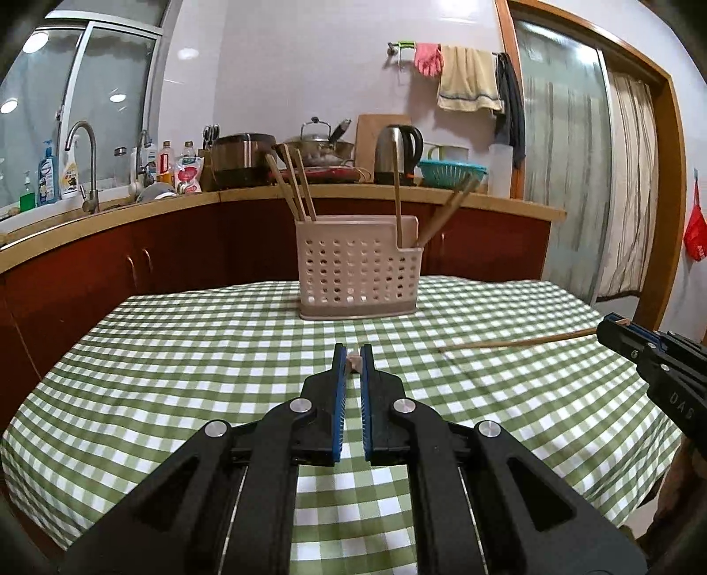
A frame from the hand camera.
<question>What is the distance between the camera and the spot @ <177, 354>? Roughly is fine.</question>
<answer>30 cm</answer>
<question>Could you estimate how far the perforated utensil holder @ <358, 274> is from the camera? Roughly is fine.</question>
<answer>38 cm</answer>
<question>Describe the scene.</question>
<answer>A robot gripper reaches over a table covered with a green and white checked cloth, where a perforated holder contains several sticks. Behind it, a kitchen counter with dark red cabinets holds a sink, bottles, a kettle and cookware. Towels hang on the wall beside a wood-framed opening.</answer>
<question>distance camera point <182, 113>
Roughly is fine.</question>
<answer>107 cm</answer>
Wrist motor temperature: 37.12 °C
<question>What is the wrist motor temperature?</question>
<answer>37.12 °C</answer>
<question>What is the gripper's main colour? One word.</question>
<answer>Black</answer>
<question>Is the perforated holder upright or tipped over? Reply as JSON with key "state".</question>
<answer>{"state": "upright"}</answer>
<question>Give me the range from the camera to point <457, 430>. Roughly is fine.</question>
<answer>6 cm</answer>
